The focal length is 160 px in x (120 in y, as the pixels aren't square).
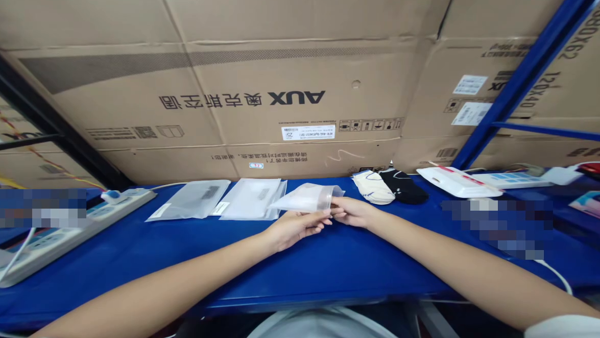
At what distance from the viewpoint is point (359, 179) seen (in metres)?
0.511

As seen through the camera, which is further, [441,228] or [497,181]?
[497,181]

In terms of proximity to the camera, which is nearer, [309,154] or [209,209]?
[209,209]

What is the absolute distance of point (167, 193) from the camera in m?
0.535

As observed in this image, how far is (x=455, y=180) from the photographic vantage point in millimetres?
438

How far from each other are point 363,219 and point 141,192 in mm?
615

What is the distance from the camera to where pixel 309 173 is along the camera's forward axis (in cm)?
55.5

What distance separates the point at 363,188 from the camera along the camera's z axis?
46.5cm

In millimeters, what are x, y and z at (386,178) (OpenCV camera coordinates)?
(281, 39, 510)

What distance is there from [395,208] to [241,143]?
19.22 inches

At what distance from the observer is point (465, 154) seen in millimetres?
512

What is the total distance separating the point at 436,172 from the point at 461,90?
290 millimetres

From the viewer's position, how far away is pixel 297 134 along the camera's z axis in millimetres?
456

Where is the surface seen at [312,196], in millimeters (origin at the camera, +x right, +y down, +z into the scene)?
(28, 79, 350)

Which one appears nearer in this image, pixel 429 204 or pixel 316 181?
pixel 429 204

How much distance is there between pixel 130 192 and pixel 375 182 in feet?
2.363

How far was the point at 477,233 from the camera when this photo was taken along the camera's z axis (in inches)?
13.36

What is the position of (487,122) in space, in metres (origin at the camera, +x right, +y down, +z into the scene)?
(0.527, -0.172, 0.439)

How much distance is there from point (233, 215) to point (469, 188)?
0.615m

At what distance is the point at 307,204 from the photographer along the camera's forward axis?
1.103 ft

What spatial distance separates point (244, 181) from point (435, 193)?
568 mm
